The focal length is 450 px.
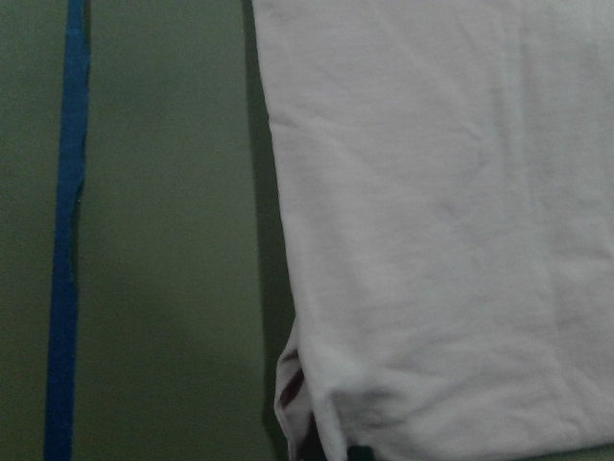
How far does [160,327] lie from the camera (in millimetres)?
168

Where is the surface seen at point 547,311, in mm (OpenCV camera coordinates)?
(93, 30, 173)

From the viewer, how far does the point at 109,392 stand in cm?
16.4

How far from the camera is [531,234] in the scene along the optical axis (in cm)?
17.7

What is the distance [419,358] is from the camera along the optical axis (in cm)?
16.7

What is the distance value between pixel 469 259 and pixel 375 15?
107 millimetres

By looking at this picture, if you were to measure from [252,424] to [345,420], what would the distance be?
3.5 centimetres

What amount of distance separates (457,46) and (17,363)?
0.211 metres

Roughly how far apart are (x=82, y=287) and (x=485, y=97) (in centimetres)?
17.5

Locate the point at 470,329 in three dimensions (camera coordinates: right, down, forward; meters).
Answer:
(0.062, 0.037, 0.171)

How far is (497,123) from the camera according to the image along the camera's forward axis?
18.1cm

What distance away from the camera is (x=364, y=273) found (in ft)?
0.555

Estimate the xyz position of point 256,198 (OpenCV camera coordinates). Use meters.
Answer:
(-0.020, -0.014, 0.174)

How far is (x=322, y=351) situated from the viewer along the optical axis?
0.538ft

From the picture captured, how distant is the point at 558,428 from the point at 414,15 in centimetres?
17.3

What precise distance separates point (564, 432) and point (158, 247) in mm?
170

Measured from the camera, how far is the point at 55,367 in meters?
0.165

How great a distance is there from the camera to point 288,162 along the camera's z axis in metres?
0.175
